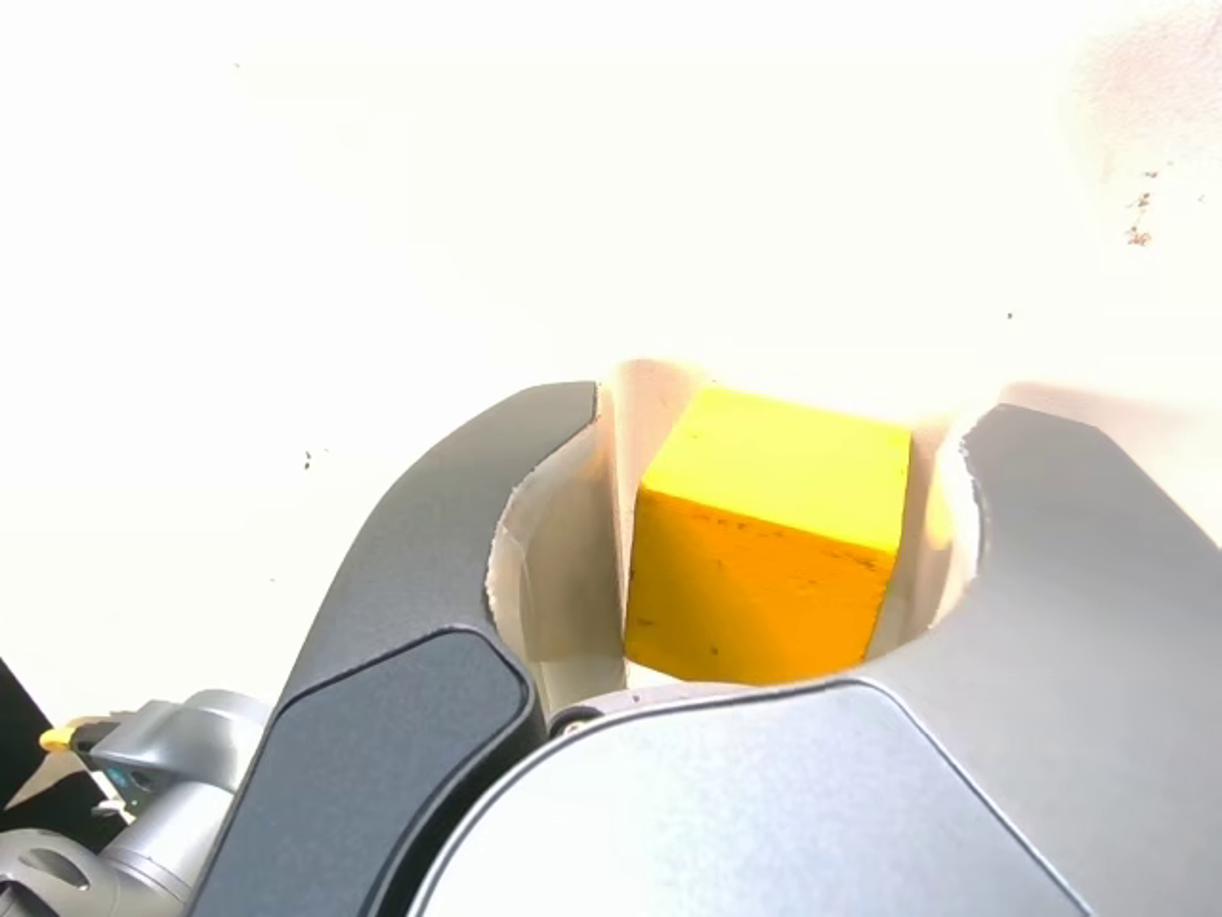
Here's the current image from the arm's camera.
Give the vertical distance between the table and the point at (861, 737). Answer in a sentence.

Its height is 9.0 centimetres.

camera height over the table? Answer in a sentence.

It's 13.3 centimetres up.

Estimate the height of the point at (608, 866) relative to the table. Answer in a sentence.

It's 10.5 centimetres up.

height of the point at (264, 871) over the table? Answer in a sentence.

Its height is 11.2 centimetres.

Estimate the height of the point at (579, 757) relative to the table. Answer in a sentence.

Its height is 9.8 centimetres.

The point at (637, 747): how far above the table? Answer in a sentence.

It's 9.6 centimetres up.

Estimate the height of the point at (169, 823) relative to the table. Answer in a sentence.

Its height is 4.3 centimetres.

